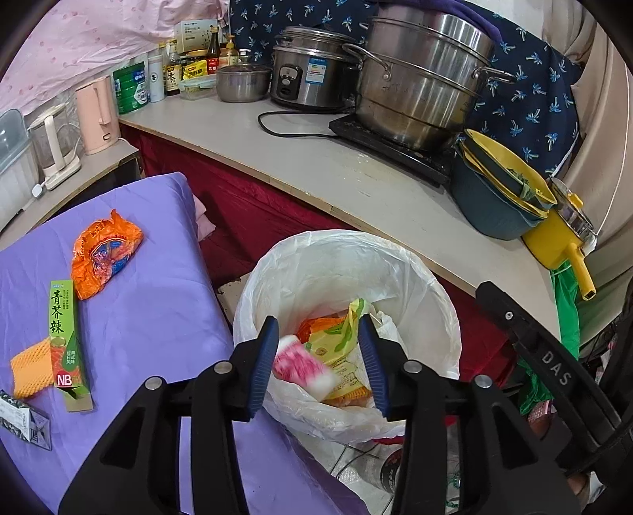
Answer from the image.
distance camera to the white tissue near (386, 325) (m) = 0.328
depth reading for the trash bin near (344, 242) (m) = 0.329
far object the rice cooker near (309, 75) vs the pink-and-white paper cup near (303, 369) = rice cooker
